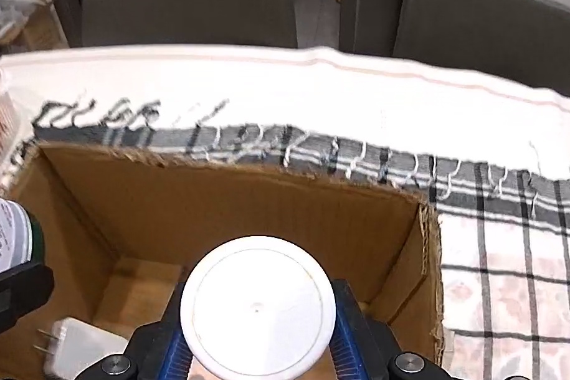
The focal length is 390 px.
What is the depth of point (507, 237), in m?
0.315
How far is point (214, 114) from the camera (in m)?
0.445
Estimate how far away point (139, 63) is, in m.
0.533
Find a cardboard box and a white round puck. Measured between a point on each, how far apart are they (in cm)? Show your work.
Cardboard box: at (124, 220), depth ≈ 26.2 cm
White round puck: at (259, 298), depth ≈ 9.5 cm
Offset in the image plane ≈ 9.7 cm
Depth offset = 26.2 − 9.5 = 16.7 cm
Straight-line distance = √(offset in the image plane² + depth offset²) = √(9.7² + 16.7²) = 19.3 cm
